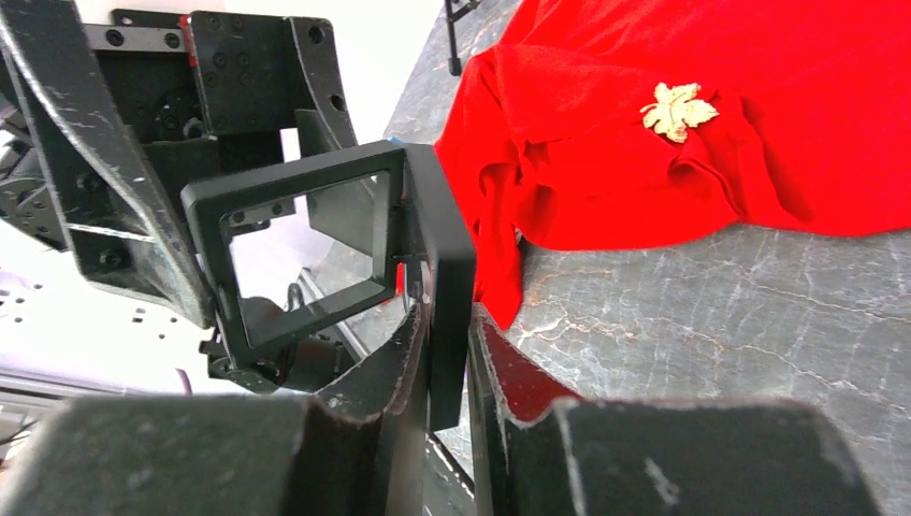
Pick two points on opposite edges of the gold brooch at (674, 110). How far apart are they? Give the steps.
Physical span ≈ 3.5 cm
Endpoints: (653, 127), (700, 90)
Span in the image = √((700 − 653)² + (127 − 90)²) = 60 px
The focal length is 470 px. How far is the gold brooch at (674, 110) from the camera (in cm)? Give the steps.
Distance = focal length × physical span ÷ span in the image = 470 × 3.5 ÷ 60 = 27.4 cm
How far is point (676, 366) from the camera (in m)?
0.244
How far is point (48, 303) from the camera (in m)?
0.407
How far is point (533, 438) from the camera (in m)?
0.044
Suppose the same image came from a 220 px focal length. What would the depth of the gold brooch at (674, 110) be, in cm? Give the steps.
Distance = focal length × physical span ÷ span in the image = 220 × 3.5 ÷ 60 = 12.8 cm
